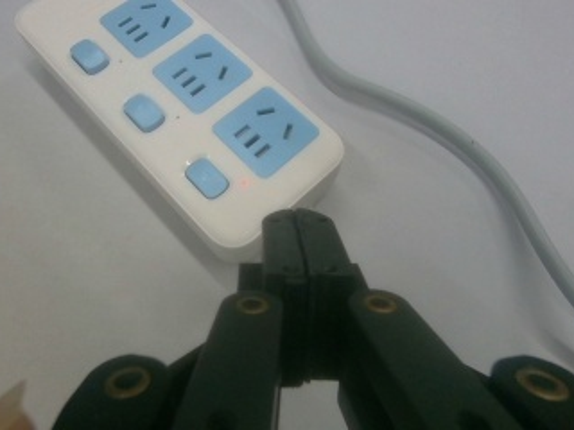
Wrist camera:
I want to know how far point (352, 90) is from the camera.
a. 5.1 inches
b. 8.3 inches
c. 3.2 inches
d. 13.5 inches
b. 8.3 inches
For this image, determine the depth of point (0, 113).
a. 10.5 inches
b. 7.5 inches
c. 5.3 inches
b. 7.5 inches
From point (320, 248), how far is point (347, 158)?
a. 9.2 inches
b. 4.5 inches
b. 4.5 inches
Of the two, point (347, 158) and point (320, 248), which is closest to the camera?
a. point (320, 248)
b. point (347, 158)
a. point (320, 248)
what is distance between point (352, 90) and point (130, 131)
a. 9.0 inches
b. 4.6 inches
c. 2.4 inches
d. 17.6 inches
b. 4.6 inches
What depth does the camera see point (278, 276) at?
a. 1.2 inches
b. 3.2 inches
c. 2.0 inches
b. 3.2 inches
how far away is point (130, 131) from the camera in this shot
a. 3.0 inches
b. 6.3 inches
b. 6.3 inches
